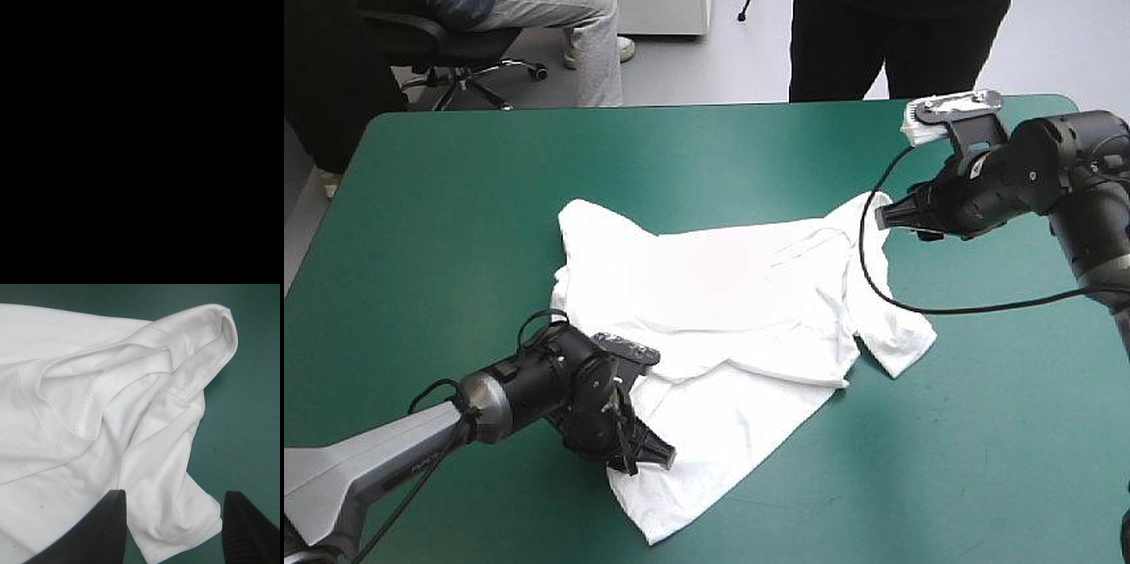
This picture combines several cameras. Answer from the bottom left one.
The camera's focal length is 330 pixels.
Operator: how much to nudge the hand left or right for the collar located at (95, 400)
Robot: Left: 3.3 in
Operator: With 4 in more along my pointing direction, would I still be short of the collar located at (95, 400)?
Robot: Yes
